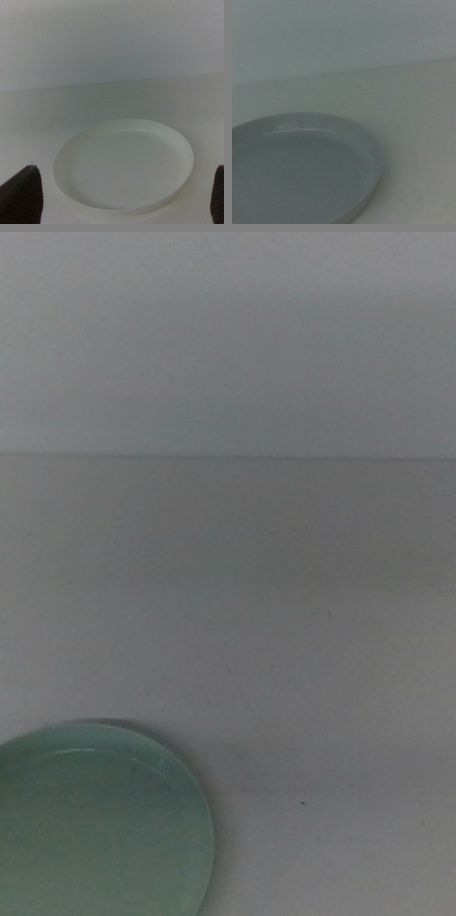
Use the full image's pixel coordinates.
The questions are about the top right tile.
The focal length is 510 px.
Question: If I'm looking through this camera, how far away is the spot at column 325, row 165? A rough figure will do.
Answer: About 49 cm.

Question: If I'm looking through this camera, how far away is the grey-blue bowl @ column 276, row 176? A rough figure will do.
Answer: About 49 cm.

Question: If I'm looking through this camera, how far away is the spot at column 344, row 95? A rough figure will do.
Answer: About 62 cm.

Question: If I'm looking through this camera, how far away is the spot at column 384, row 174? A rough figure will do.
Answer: About 47 cm.

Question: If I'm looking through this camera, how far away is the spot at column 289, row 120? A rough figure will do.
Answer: About 56 cm.

